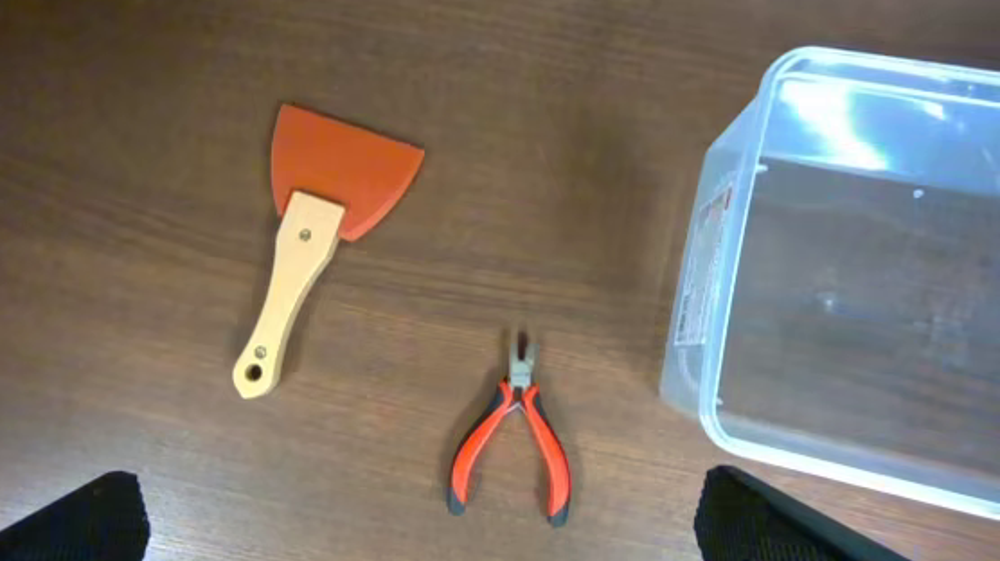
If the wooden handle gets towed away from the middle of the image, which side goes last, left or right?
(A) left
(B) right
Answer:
(B) right
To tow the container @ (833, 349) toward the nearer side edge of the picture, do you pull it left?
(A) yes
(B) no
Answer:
(B) no
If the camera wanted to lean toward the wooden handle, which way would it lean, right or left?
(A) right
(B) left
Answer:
(B) left
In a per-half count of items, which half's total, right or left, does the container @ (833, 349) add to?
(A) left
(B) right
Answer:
(B) right
